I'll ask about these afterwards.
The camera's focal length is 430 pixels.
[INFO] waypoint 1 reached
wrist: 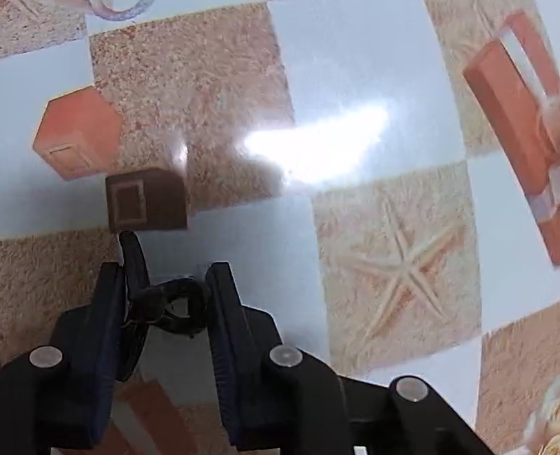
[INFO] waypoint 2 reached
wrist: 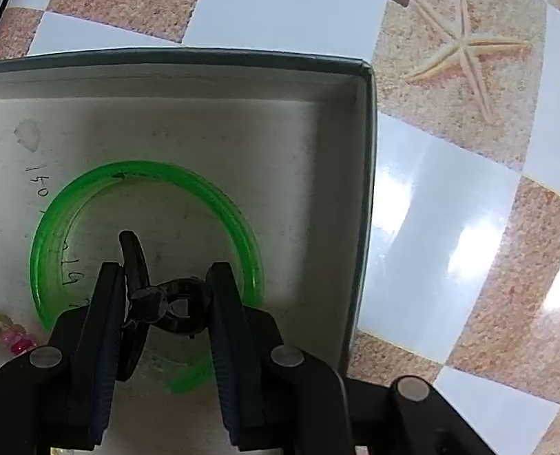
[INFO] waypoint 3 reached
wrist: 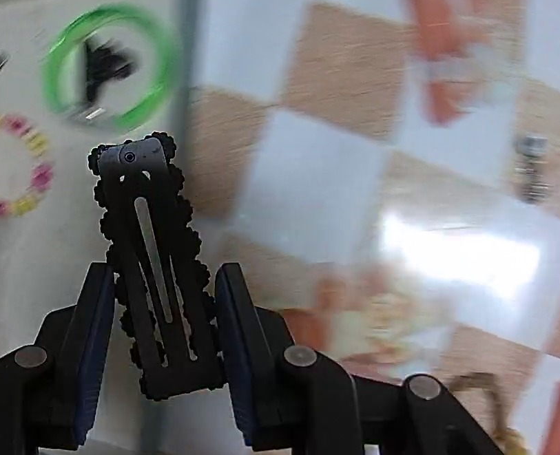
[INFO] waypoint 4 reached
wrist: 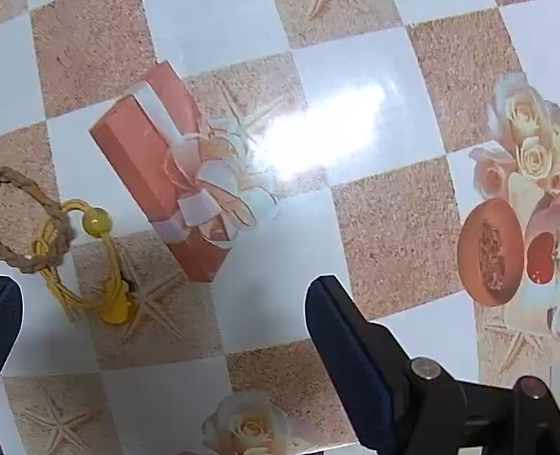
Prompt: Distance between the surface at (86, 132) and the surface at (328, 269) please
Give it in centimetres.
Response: 13.5 centimetres

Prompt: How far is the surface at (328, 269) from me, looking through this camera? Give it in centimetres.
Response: 19.9 centimetres

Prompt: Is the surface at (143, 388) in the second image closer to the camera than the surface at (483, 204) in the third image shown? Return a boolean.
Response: True

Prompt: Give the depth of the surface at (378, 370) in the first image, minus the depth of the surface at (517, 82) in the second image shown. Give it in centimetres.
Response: 2.0 centimetres

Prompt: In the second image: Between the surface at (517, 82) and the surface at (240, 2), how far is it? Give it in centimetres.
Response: 10.2 centimetres

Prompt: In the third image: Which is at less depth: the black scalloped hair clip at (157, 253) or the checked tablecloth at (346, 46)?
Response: The black scalloped hair clip

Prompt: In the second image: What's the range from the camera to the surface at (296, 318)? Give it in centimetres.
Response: 13.3 centimetres

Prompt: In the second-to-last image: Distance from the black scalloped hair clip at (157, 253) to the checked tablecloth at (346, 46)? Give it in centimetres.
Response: 15.4 centimetres

